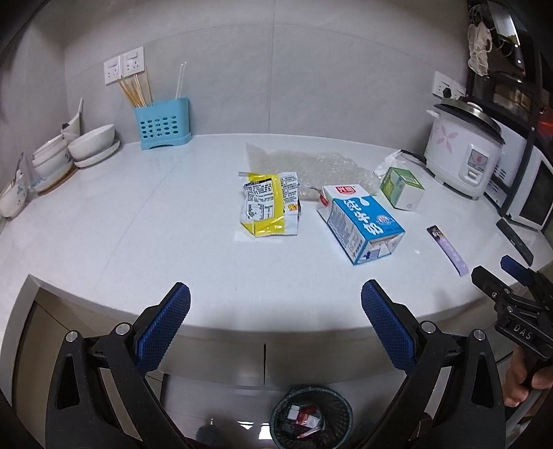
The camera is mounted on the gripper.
> How far is the point at <116, 142> from me, looking through this camera?
50.6 cm
> Quick one: depth of the point at <308, 86>?
48.7 cm
> I'd like the distance from the camera to the point at <302, 303>.
19.5 cm
